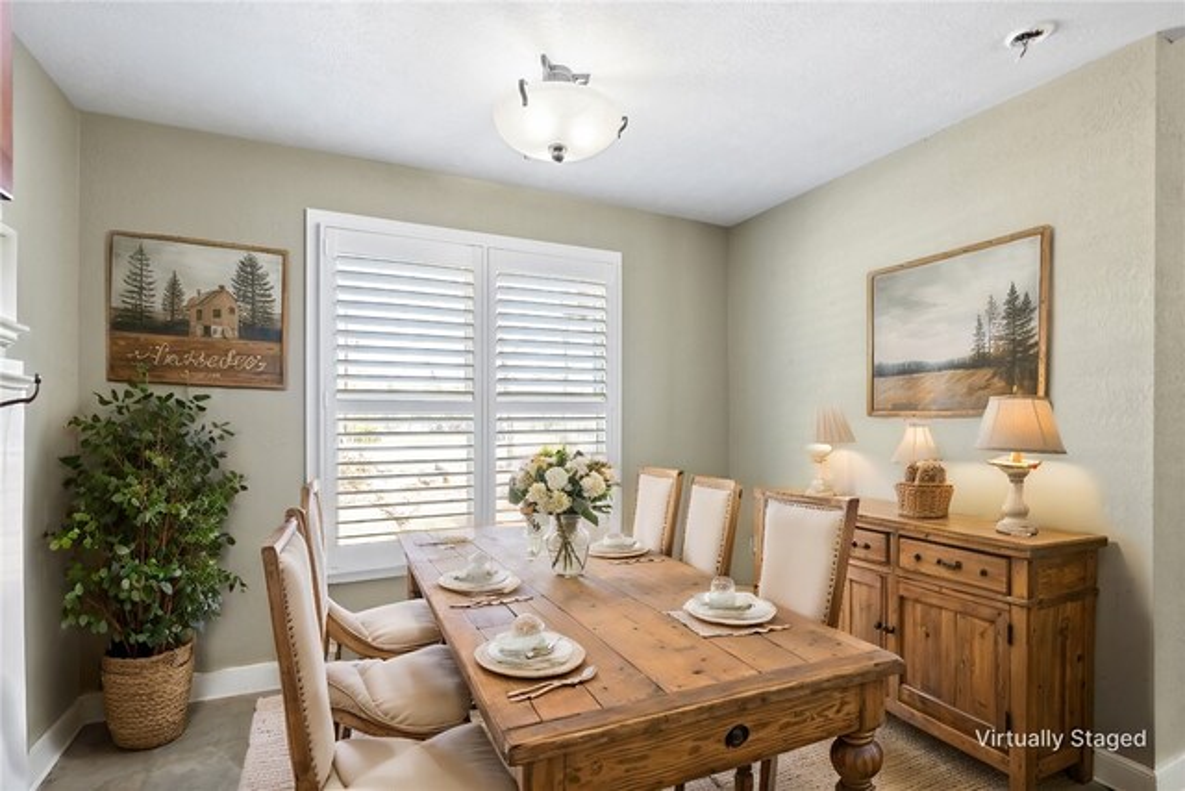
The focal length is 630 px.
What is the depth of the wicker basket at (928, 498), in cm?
266.6
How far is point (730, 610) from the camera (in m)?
1.779
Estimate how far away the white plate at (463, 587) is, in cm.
209.7
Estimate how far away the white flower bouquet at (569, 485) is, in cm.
221.7
